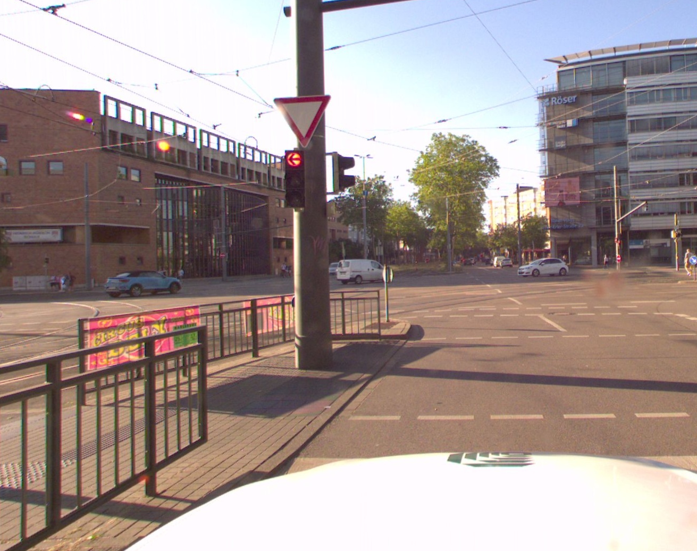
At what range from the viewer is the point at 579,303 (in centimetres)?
1557

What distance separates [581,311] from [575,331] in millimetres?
3877

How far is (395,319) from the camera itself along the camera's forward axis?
1396cm

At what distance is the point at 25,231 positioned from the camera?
62.6m

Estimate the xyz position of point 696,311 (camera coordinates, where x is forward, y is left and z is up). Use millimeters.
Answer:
(12152, -9347, -1018)

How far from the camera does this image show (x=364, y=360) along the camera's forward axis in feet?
27.0

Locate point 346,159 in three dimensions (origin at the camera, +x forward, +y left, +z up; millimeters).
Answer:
(7874, -39, 1707)

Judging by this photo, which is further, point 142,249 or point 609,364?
point 142,249

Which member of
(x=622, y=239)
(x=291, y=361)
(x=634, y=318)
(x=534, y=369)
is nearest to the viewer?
(x=534, y=369)

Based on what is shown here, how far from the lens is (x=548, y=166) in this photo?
59.9 metres

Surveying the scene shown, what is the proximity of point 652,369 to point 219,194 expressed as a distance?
209 feet

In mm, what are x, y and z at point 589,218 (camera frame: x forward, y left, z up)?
(56920, -28928, 6659)

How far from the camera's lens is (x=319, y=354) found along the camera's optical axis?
7.98 metres

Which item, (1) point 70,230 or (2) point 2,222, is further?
(1) point 70,230

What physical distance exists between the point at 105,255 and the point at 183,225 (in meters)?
10.6

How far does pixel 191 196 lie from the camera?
7176 centimetres

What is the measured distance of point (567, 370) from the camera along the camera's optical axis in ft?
21.3

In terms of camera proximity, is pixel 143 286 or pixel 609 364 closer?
pixel 609 364

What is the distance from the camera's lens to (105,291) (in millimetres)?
33666

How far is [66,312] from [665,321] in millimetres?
22506

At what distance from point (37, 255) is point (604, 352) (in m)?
64.6

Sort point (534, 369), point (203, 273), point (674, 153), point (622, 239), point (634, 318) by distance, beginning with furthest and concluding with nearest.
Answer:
point (203, 273) > point (622, 239) > point (674, 153) > point (634, 318) > point (534, 369)

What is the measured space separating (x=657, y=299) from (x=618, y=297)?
148 cm
